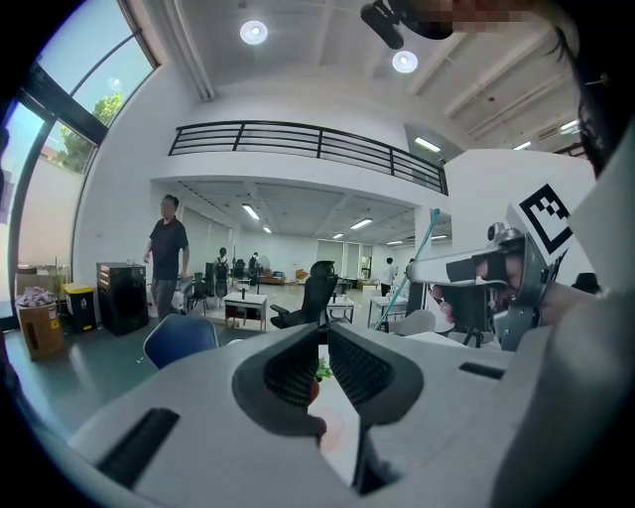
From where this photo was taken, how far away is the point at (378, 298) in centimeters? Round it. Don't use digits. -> Two hundred fifty-four centimetres.
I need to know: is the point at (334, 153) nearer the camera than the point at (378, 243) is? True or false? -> True.
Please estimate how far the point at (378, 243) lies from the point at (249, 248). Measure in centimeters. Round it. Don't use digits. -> Four hundred seventy-six centimetres.
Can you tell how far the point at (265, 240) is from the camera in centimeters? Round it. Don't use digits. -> Five hundred fifty-one centimetres.
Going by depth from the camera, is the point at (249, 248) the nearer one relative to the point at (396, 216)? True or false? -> False.
